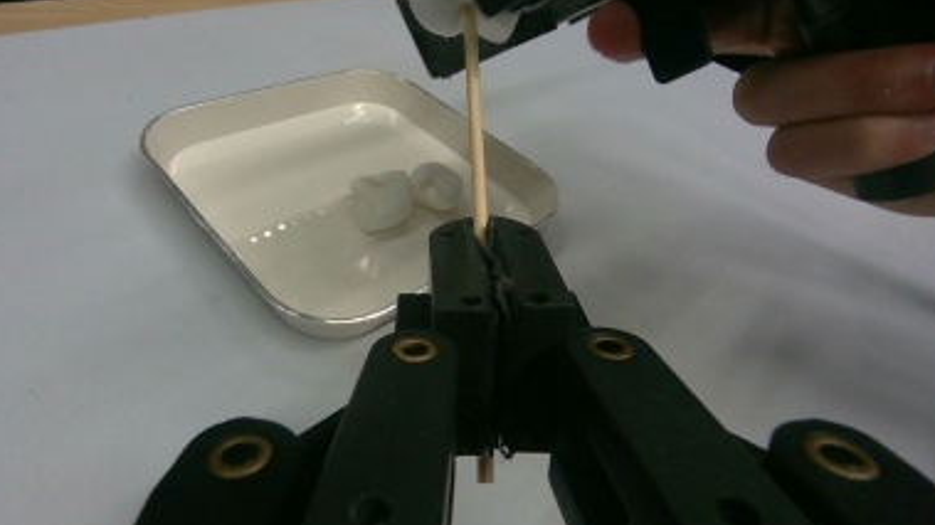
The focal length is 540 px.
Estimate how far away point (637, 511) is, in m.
0.054
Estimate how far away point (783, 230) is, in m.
0.299
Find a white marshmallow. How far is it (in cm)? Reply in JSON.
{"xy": [383, 195], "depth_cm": 23.3}
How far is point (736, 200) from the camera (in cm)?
31.3
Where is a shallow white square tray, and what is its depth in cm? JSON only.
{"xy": [260, 154], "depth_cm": 26.5}
